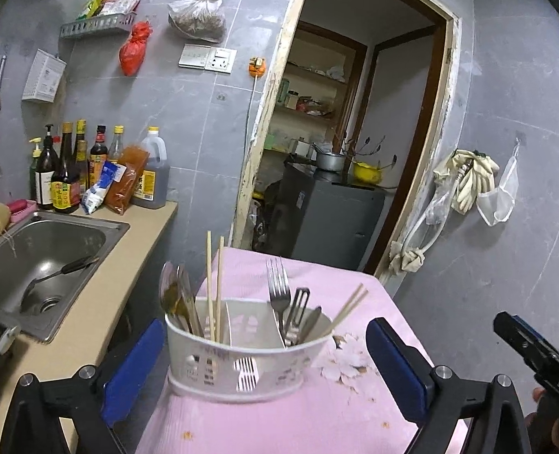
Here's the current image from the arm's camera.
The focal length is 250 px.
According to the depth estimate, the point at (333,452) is 210 mm from the camera.
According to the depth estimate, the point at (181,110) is 694 mm from the camera.
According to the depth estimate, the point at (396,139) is 1383 mm from the camera.
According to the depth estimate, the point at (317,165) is 1600 mm from the camera.
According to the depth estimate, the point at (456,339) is 720 mm from the camera.
